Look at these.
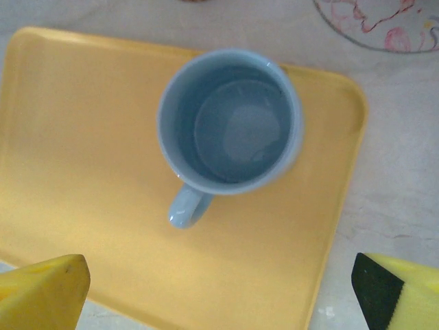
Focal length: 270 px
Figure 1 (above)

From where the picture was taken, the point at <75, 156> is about 296mm away.
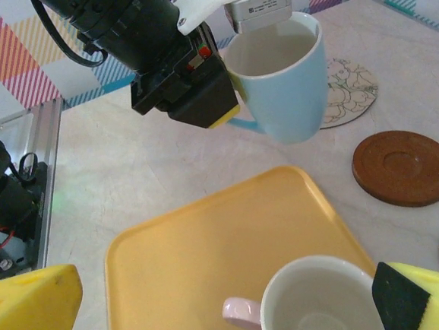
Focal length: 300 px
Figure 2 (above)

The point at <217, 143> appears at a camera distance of 459mm.
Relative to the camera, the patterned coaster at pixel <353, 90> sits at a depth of 463mm.
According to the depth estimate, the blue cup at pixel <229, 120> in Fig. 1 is 247mm from the camera.
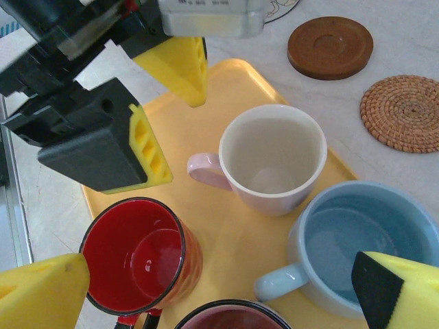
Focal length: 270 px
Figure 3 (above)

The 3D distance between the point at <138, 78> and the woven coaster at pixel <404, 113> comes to 362mm.
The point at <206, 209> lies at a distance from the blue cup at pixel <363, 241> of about 160mm.
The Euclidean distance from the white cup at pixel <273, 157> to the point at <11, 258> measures 329mm.
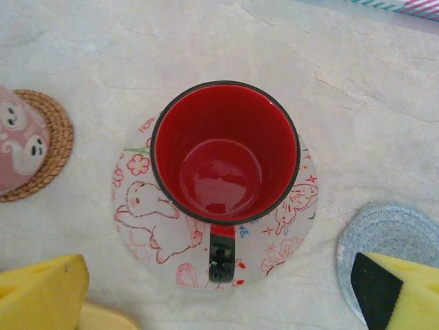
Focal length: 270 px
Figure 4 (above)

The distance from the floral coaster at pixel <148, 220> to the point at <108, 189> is 46mm.
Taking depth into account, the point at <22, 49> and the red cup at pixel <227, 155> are 238mm apart.
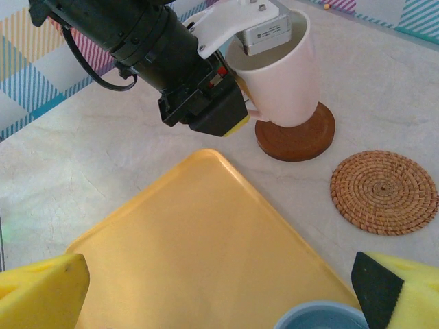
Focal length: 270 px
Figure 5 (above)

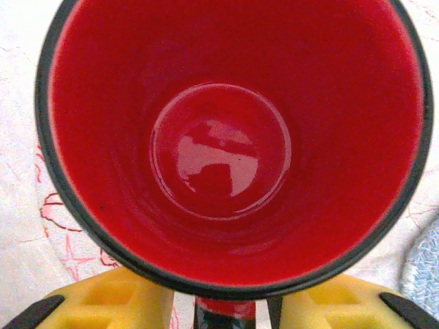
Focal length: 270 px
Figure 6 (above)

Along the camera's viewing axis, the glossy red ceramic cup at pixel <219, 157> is 139mm out.
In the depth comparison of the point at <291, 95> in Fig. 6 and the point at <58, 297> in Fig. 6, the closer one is the point at <58, 297> in Fig. 6.
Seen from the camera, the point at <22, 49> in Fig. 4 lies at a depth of 274mm.
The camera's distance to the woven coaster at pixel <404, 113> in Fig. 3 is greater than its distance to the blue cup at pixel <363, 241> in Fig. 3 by 53mm.
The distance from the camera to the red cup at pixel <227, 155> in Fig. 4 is 241mm.
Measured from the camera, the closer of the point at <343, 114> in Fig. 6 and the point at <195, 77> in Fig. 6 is the point at <343, 114> in Fig. 6.
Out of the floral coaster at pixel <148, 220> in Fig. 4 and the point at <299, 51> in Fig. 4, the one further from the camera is the point at <299, 51> in Fig. 4.
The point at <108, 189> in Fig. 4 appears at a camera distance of 239mm.
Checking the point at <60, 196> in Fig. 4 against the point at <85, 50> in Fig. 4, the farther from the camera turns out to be the point at <85, 50> in Fig. 4.
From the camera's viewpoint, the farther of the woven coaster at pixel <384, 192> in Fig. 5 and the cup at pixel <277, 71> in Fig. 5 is the woven coaster.
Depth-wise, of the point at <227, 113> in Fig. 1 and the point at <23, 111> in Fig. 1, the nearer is the point at <227, 113> in Fig. 1.
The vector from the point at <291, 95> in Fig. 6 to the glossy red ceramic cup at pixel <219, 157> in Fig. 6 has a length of 47mm.
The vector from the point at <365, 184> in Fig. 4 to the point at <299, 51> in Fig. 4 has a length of 149mm.
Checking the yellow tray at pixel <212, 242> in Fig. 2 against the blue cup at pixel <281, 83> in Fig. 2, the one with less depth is the blue cup.
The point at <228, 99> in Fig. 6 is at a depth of 140mm.
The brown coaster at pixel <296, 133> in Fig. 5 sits 373mm from the camera.
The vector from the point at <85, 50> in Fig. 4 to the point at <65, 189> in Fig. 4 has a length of 145mm.
